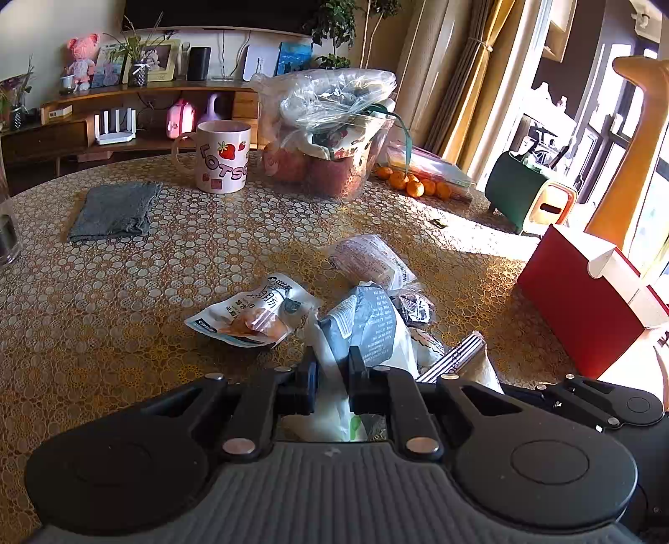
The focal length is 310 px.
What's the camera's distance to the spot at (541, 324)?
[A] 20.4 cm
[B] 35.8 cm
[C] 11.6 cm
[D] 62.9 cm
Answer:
[B] 35.8 cm
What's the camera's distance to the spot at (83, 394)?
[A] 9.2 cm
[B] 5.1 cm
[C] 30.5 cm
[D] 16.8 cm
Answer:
[D] 16.8 cm
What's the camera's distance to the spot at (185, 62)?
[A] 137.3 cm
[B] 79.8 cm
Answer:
[A] 137.3 cm
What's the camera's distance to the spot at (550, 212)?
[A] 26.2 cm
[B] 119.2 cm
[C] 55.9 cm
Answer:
[C] 55.9 cm
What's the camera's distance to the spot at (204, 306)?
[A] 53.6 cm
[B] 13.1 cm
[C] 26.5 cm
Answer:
[C] 26.5 cm
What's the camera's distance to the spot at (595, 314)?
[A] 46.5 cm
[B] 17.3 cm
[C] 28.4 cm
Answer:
[C] 28.4 cm
